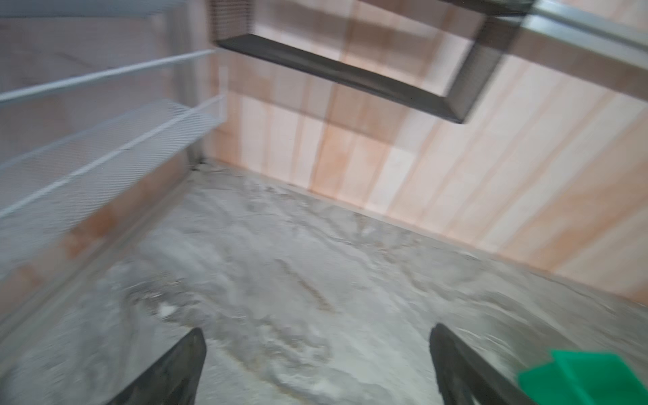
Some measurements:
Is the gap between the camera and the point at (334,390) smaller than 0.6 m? Yes
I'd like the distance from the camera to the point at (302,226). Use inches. About 17.4 in.
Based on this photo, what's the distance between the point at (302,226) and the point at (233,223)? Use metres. Looks like 0.128 m.
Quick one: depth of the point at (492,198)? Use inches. Maybe 18.6 in.
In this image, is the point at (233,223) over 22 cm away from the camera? Yes
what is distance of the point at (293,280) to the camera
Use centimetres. Roughly 36.0 cm.
